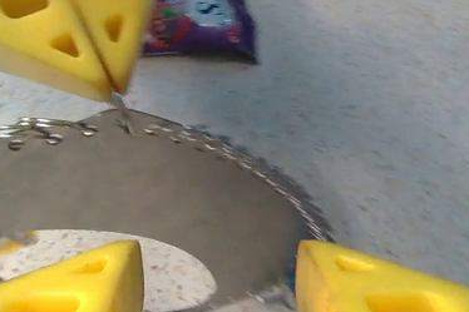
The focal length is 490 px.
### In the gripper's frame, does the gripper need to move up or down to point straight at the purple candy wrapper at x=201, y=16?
Down.

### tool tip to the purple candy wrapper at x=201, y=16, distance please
30.0 centimeters.

